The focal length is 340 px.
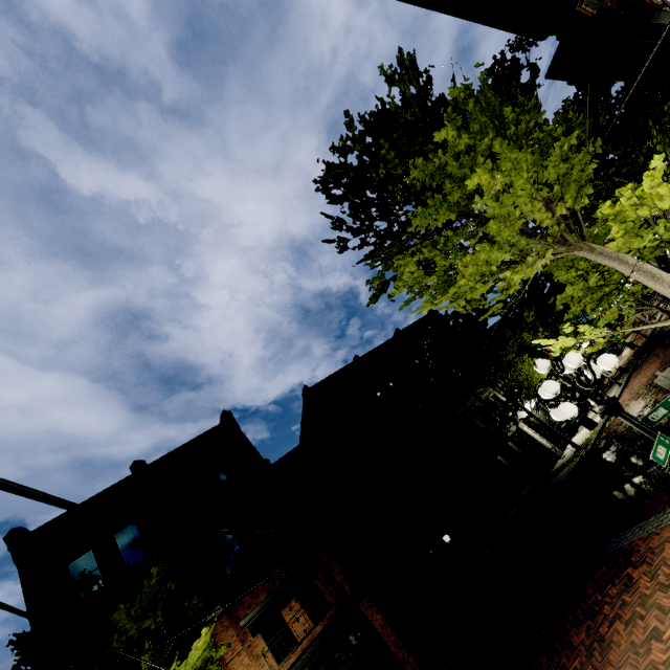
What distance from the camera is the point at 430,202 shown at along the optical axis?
6328mm

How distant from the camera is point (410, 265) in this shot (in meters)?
6.69

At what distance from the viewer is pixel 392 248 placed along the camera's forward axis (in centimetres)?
911

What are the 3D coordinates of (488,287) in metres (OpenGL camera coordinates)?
(3.53, 1.10, -7.71)

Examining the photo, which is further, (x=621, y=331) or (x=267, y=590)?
(x=267, y=590)

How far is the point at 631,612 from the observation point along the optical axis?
21.1ft

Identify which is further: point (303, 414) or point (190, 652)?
point (303, 414)

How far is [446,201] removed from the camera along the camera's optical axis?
6383 millimetres

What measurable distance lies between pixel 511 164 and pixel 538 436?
22797 mm

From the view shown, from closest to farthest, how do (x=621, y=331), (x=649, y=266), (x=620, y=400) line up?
(x=649, y=266)
(x=621, y=331)
(x=620, y=400)

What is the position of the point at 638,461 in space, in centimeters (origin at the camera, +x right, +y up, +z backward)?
(1019, -424, -1127)

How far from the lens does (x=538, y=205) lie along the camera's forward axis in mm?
5598

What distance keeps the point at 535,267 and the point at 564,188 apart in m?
1.30

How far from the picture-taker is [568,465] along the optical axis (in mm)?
18516

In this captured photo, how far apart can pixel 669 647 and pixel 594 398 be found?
13.4 ft

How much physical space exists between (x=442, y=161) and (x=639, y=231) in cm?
312

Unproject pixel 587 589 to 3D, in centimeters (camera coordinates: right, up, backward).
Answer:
(626, -631, -829)

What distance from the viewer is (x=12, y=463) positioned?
7875 cm

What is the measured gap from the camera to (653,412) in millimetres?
4637

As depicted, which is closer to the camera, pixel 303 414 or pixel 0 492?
pixel 303 414

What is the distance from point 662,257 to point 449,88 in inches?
2055

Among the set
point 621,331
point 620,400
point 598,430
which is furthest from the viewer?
point 620,400

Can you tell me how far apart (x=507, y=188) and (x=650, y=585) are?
8.03 meters
